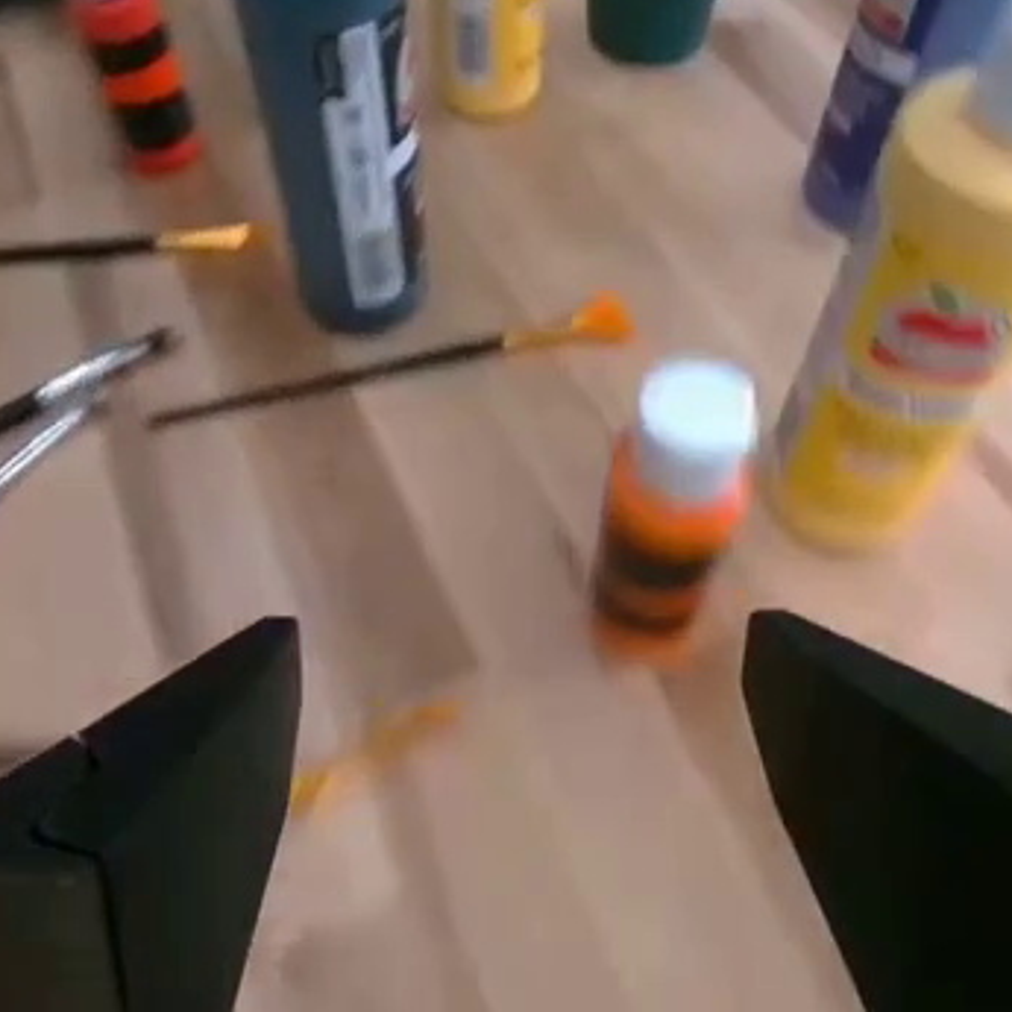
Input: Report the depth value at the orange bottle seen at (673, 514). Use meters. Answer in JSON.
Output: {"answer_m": 0.221}
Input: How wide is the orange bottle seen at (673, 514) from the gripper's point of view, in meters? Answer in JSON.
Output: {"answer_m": 0.032}
